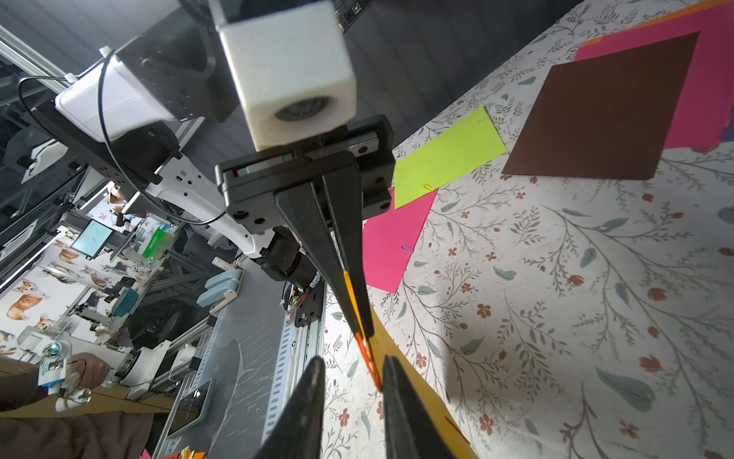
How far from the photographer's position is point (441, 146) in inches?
20.85

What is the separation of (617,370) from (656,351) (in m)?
0.03

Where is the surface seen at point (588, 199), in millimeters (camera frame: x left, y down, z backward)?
(-265, -27, -291)

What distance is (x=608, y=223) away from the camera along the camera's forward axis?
0.873 feet

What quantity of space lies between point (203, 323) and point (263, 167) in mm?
879

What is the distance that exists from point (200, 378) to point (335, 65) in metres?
0.85

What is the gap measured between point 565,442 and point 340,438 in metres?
0.25

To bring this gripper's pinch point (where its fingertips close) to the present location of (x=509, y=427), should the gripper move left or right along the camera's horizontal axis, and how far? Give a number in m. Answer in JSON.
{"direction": "right", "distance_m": 0.139}

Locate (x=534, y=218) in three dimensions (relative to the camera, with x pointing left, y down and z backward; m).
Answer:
(-0.225, -0.008, -0.321)

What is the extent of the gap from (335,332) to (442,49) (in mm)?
603

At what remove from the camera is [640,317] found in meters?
0.22

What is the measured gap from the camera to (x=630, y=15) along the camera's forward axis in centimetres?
38.9

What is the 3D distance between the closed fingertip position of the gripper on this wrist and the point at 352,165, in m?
0.09

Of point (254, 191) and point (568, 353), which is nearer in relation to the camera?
point (254, 191)

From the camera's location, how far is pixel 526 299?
0.28m

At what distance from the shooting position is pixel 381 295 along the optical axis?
1.381ft

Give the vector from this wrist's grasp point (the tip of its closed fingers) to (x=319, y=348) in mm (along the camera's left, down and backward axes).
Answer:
(64, 151, -358)

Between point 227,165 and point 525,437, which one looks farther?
point 525,437

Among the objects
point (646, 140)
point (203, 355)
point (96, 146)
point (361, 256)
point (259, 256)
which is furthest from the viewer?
point (203, 355)

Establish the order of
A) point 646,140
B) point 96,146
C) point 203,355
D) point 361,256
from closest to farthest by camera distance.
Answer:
point 361,256 < point 646,140 < point 96,146 < point 203,355

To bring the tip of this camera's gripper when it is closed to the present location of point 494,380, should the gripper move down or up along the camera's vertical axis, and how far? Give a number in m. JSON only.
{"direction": "down", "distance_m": 0.095}

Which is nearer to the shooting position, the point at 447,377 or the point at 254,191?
the point at 254,191

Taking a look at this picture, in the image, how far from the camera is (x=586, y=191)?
29.8 cm

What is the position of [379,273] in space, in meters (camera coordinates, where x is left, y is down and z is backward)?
(-0.042, 0.079, -0.453)

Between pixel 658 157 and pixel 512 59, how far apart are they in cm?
36.2

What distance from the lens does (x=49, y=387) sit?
26.84 inches

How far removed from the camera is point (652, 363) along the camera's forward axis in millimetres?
198
